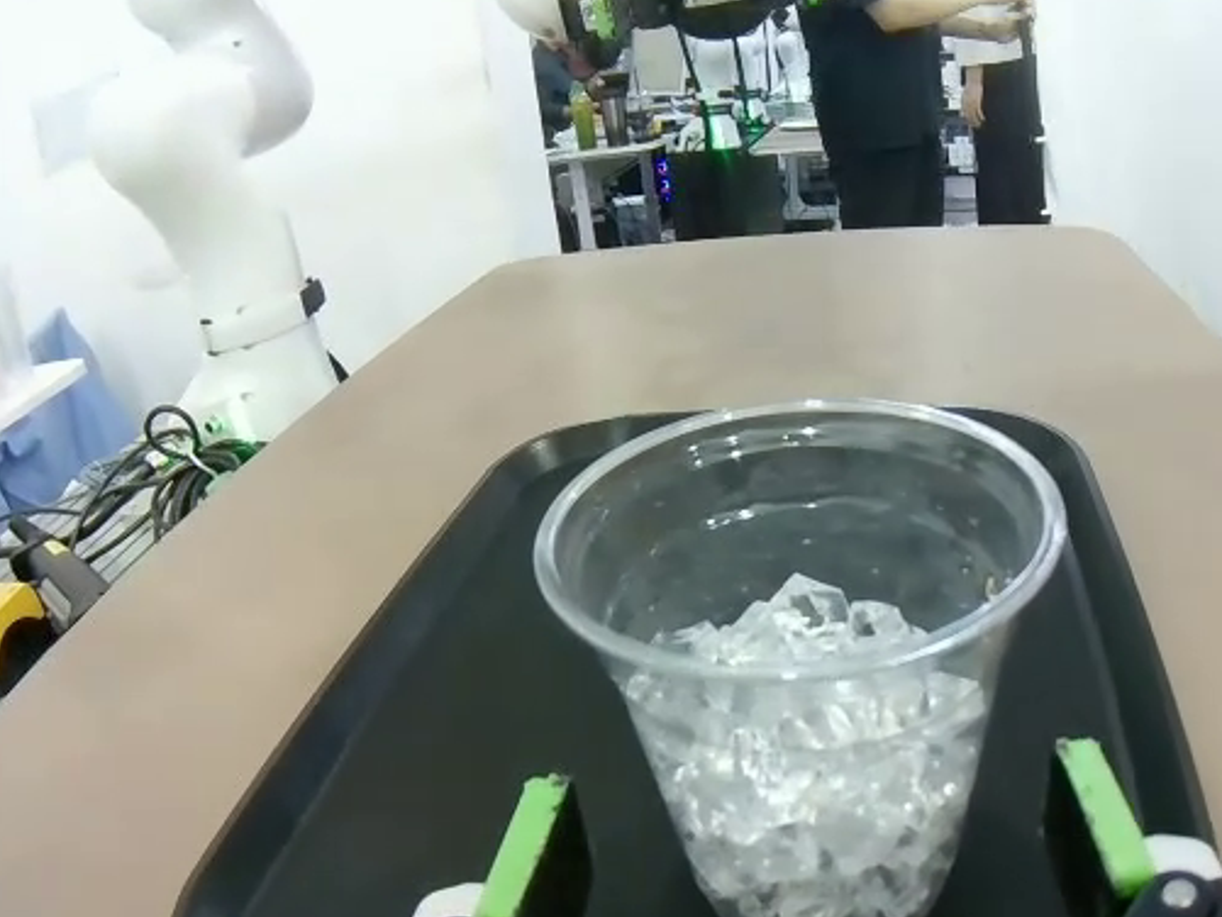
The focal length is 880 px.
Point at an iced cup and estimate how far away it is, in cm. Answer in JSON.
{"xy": [796, 581], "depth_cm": 20.0}
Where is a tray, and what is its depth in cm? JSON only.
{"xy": [464, 696], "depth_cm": 28.0}
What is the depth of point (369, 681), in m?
0.28
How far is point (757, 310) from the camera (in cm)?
58.3
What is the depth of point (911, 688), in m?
0.13
